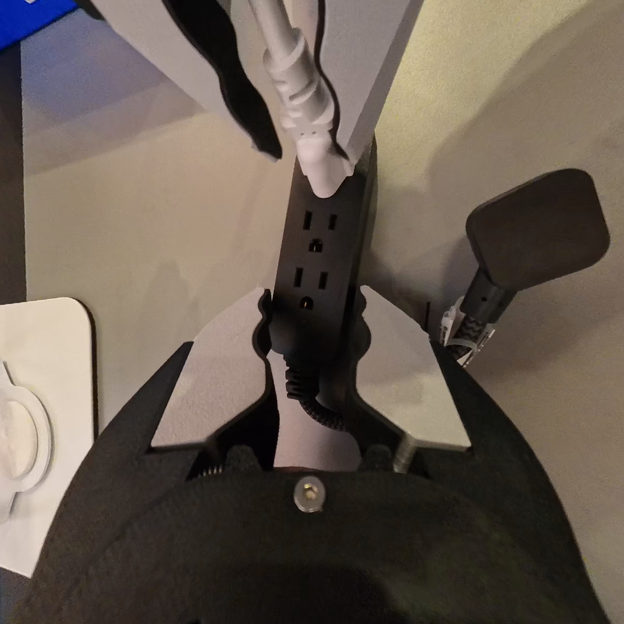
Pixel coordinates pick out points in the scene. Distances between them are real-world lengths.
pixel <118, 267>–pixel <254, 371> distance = 18.4 centimetres.
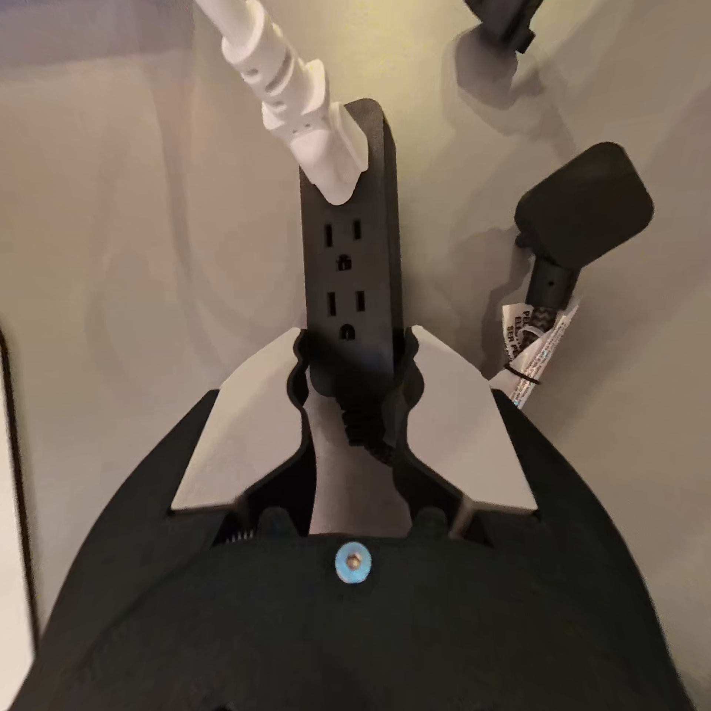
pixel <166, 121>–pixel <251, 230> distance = 7.1 centimetres.
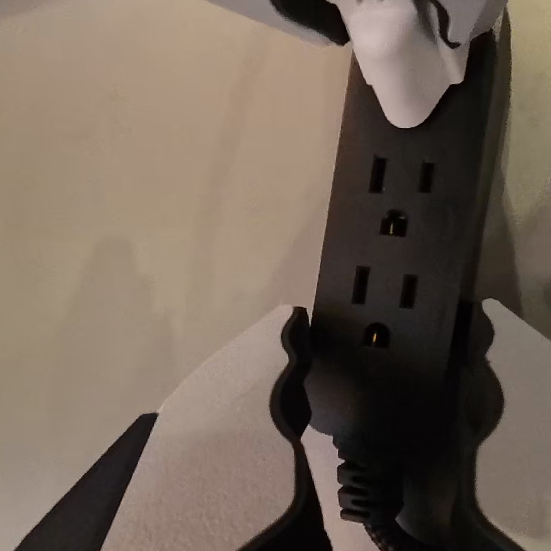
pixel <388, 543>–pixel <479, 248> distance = 8.2 centimetres.
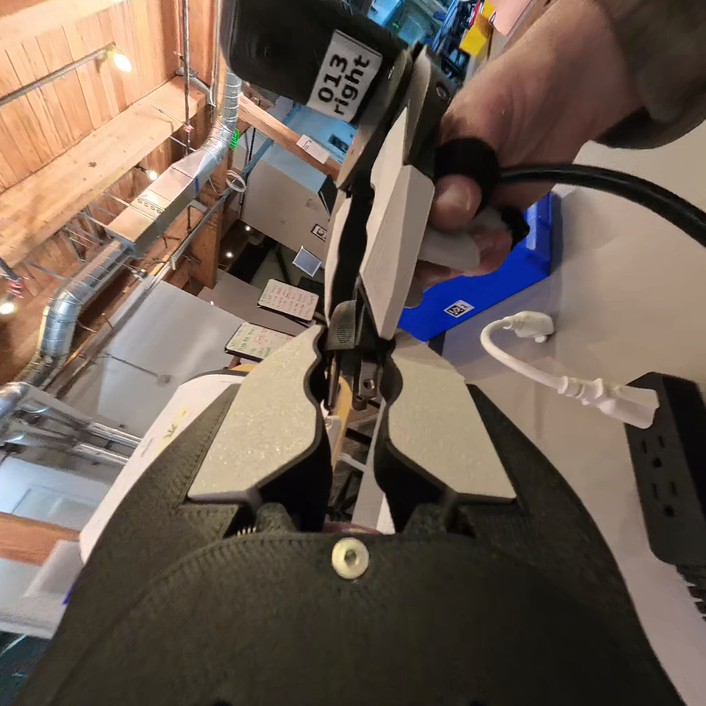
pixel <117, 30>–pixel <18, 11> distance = 144.9 centimetres.
